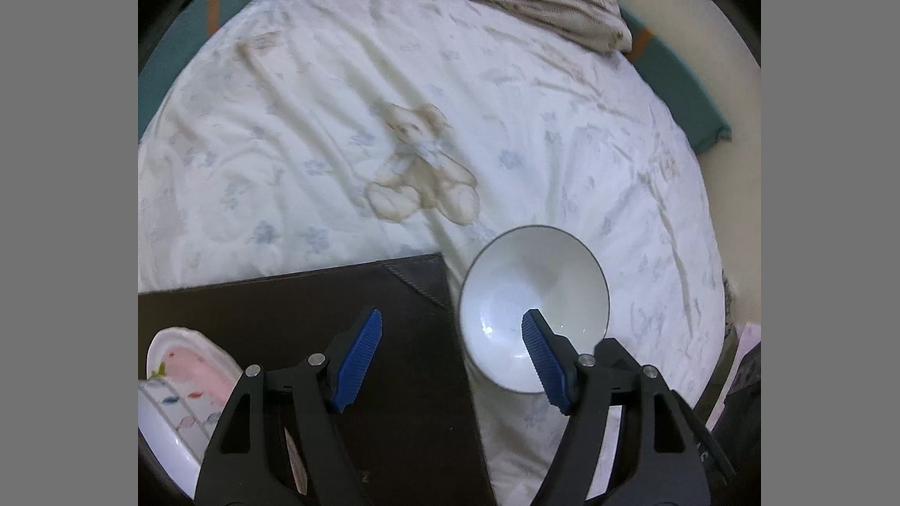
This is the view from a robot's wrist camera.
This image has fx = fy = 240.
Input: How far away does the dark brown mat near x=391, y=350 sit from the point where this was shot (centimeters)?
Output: About 16.9 cm.
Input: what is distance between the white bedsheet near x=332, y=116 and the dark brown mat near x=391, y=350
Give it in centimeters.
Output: About 23.0 cm.
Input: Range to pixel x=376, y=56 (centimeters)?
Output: About 21.6 cm.
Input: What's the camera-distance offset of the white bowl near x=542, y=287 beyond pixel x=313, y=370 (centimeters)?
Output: About 13.2 cm.
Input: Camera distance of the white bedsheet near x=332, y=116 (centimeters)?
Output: About 19.7 cm.
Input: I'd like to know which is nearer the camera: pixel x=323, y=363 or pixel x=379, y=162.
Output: Pixel x=323, y=363.
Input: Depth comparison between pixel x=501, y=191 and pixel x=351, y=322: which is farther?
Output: Pixel x=501, y=191.
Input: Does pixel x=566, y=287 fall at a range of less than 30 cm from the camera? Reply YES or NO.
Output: YES.
